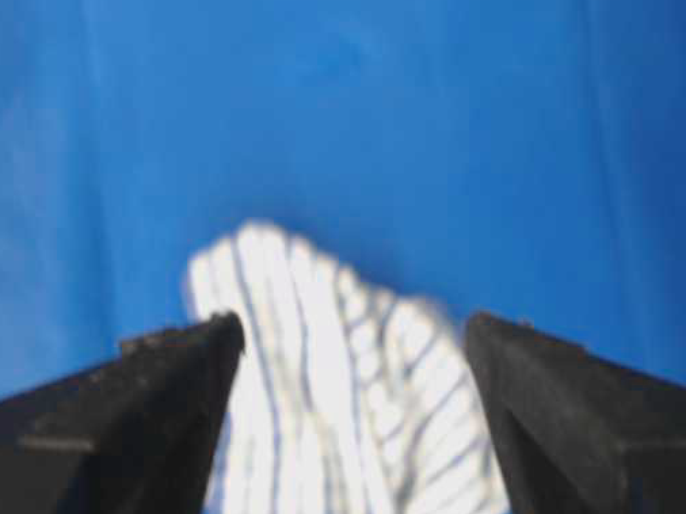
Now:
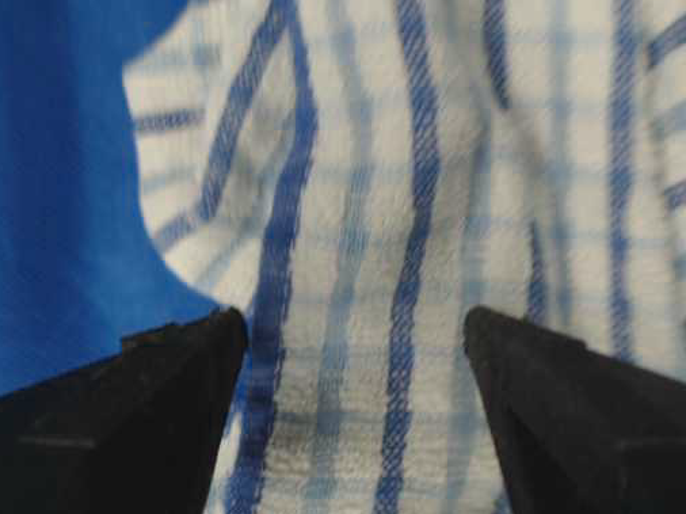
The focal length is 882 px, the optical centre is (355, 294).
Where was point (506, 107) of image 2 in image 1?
[311, 412]
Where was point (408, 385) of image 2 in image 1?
out of view
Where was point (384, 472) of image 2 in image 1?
out of view
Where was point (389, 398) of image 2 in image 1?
out of view
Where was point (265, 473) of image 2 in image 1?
out of view
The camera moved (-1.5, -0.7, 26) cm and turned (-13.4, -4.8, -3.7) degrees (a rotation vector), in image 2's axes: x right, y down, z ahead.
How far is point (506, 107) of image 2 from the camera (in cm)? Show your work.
In image 1: (311, 412)
Lens distortion: small
Without the rotation = (311, 412) rotated by (13.4, 4.8, 3.7) degrees = (384, 204)
Disparity in x = 384 - 506 = -122 px
Pixels from centre = 384 - 355 = 29 px
Depth = (focal length × move right - pixels from centre × move ahead) / disparity = (882 × (-1.5) - 29 × 26) / (-122) = (-1323 - 754) / (-122) = -2077 / (-122) = 17.0 cm
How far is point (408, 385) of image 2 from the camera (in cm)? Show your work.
In image 1: out of view, so can't triangulate
Depth by eye ≈ 17.0 cm
